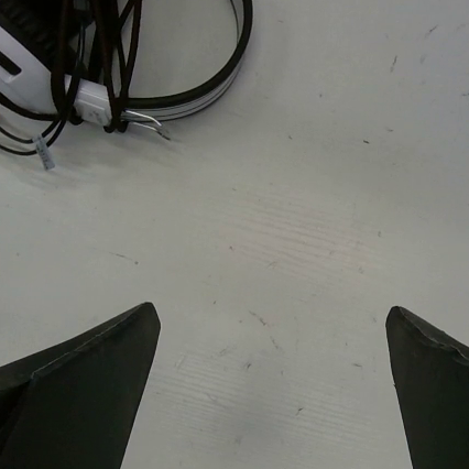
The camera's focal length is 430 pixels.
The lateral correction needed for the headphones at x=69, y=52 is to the left.
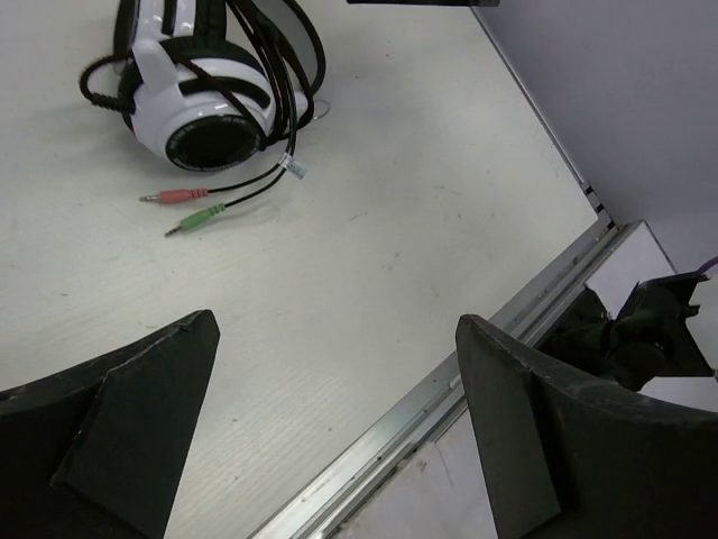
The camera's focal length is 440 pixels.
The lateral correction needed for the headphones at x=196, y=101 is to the left.
